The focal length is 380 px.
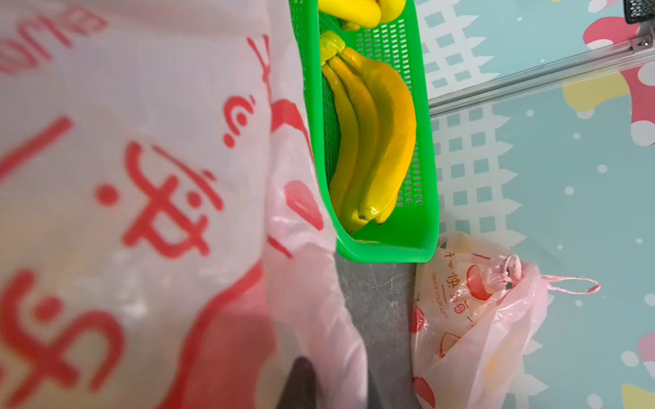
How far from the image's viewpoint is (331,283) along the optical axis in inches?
4.32

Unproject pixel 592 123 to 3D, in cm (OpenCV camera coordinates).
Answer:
(51.0, -14.7, 73.0)

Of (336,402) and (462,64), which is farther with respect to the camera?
(462,64)

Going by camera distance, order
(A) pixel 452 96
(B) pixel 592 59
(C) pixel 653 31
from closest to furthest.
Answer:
(C) pixel 653 31, (B) pixel 592 59, (A) pixel 452 96

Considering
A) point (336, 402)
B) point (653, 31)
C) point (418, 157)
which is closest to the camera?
point (336, 402)

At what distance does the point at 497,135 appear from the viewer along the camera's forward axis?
0.827 metres

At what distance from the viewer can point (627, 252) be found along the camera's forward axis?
653mm

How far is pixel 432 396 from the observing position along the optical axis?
1.840 feet

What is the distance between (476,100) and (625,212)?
0.348 meters

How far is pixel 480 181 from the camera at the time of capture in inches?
32.32

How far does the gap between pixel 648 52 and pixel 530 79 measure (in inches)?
7.65

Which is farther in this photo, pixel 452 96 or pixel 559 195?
pixel 452 96

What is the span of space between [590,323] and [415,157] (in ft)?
1.447

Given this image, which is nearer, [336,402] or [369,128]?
[336,402]

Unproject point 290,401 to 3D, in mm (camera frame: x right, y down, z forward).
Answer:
(-7, 37, 79)

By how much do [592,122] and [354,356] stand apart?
835 mm

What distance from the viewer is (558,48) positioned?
0.730 metres

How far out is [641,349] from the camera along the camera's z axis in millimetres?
614

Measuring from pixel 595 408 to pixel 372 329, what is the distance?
41.7 centimetres

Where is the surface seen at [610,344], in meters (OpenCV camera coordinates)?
(0.458, 0.210, 0.637)

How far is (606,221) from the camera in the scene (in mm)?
679

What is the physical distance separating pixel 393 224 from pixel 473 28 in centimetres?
43.2

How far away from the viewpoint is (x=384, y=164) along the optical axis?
14.83 inches
